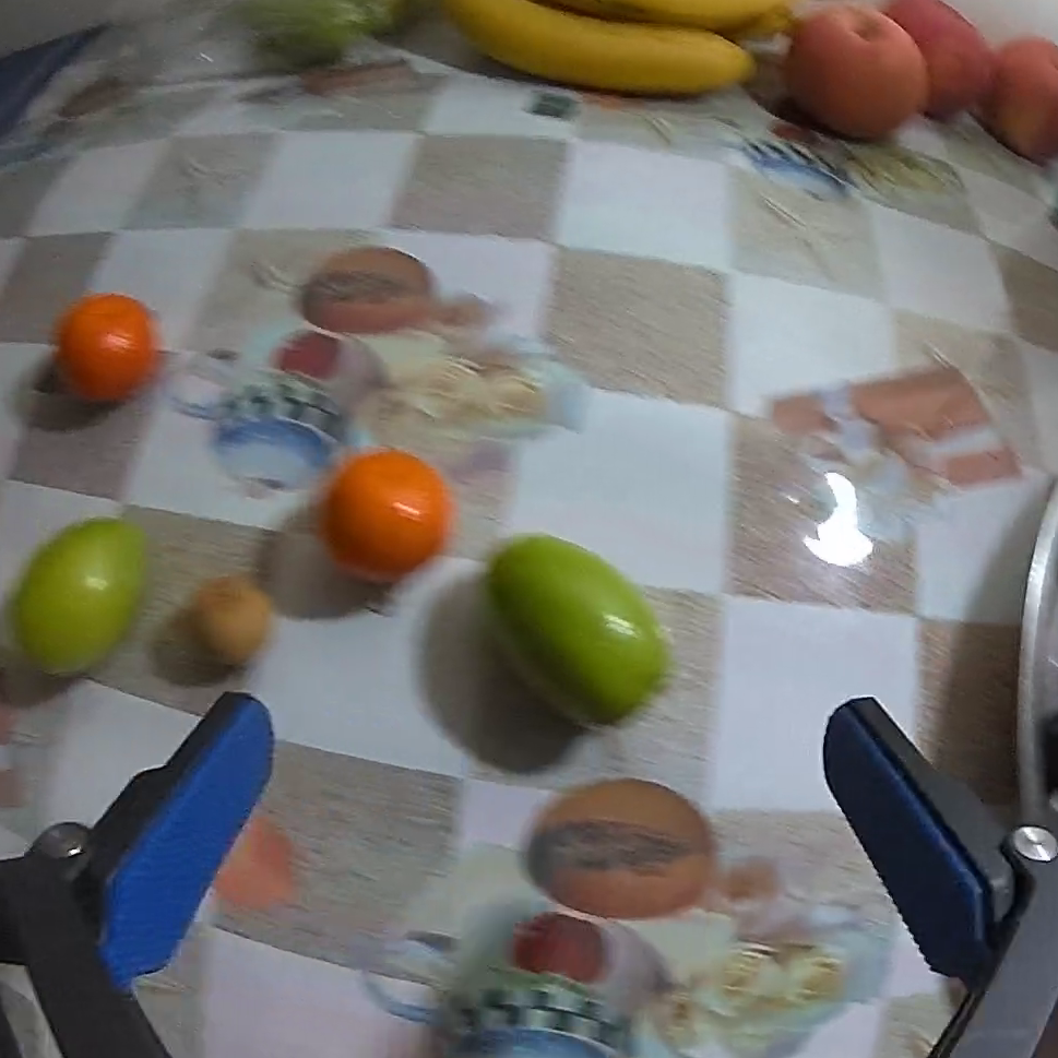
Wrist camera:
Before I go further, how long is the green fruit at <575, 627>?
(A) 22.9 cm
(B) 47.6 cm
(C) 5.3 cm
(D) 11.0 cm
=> C
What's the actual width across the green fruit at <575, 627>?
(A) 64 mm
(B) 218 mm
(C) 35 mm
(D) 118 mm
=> C
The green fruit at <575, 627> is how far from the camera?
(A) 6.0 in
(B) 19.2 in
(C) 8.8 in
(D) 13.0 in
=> A
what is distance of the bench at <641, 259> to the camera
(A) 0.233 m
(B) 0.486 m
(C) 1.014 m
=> A
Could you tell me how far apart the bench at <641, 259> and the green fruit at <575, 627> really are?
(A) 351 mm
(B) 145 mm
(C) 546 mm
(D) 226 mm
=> B
